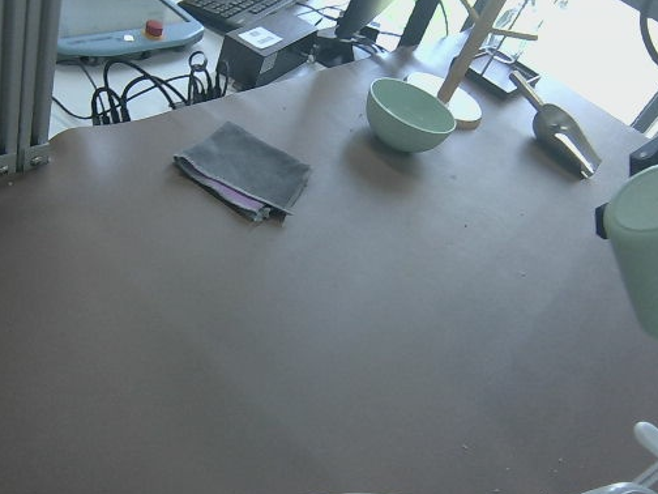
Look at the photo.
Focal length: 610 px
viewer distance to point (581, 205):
967 millimeters
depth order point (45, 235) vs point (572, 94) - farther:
point (572, 94)
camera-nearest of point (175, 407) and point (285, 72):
point (175, 407)
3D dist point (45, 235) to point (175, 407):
197 millimeters
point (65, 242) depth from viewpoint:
519 millimeters
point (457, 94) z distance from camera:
1089 millimeters
